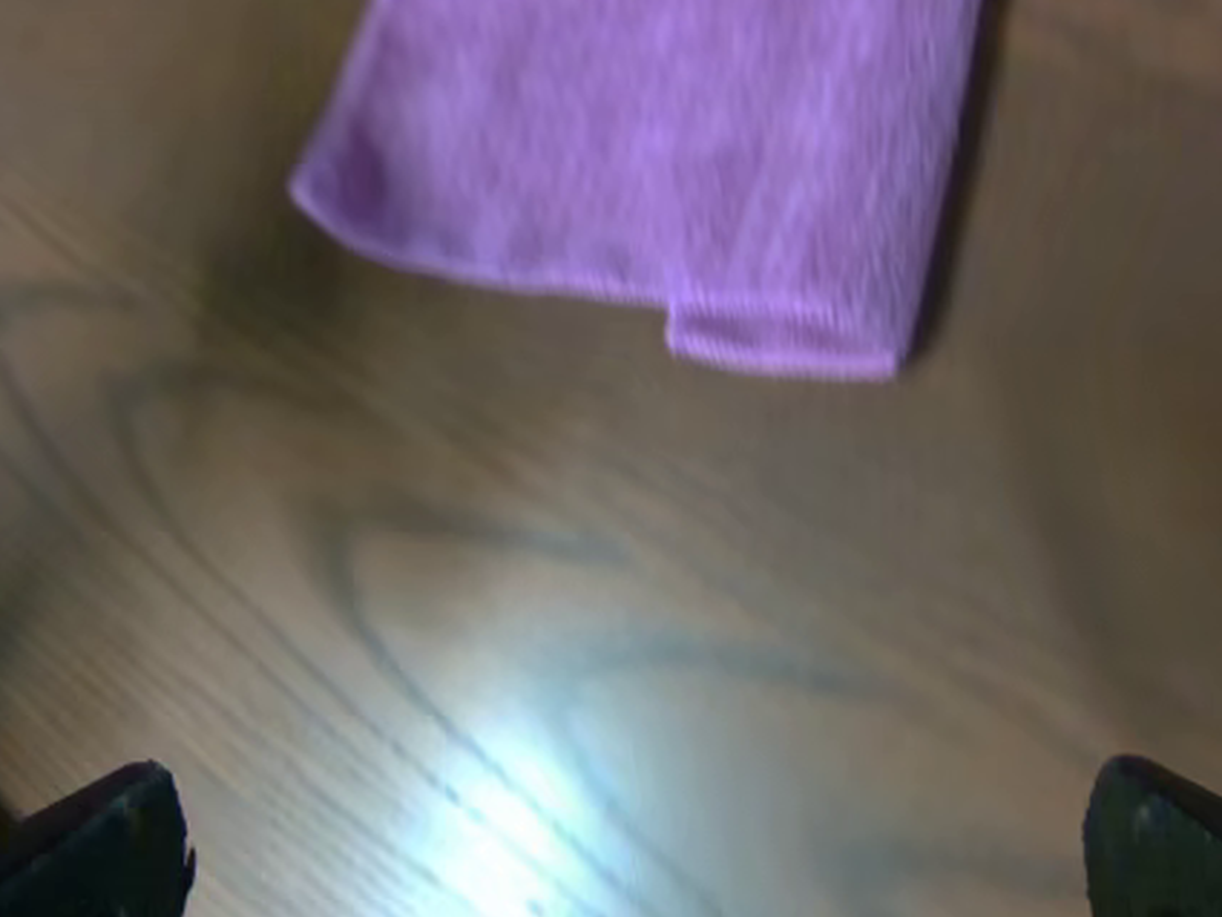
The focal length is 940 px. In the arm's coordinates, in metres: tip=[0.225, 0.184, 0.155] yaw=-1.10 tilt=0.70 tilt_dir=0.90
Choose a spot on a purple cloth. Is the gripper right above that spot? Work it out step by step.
Purple cloth: pixel (665, 142)
Going straight down, the gripper lands at: (829, 740)
Offset right in the image: about -0.043 m
Offset up in the image: about 0.181 m
Image right, in the arm's axes = (cos(yaw), sin(yaw)) = (cos(-1.10), sin(-1.10)) = (0.454, -0.891)
Image up, in the arm's axes = (-sin(yaw), cos(yaw)) = (0.891, 0.454)
Move = offset right * image right + offset up * image up = -0.043 * (0.454, -0.891) + 0.181 * (0.891, 0.454) = (0.142, 0.120) m
Target = tip + move = (0.225, 0.184) + (0.142, 0.120) = (0.367, 0.304) m
Distance to move = sqrt(0.142^2 + 0.120^2) = 0.186 m
Lined up (within 0.02 m)? 0.186 >= 0.02, so no
